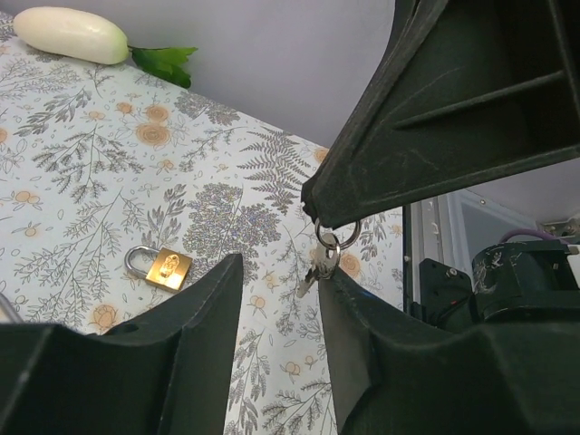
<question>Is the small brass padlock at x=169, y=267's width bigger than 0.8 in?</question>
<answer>yes</answer>
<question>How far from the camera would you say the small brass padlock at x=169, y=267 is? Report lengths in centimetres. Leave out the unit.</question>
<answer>32.6</answer>
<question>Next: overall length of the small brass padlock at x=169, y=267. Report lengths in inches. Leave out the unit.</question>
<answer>2.3</answer>
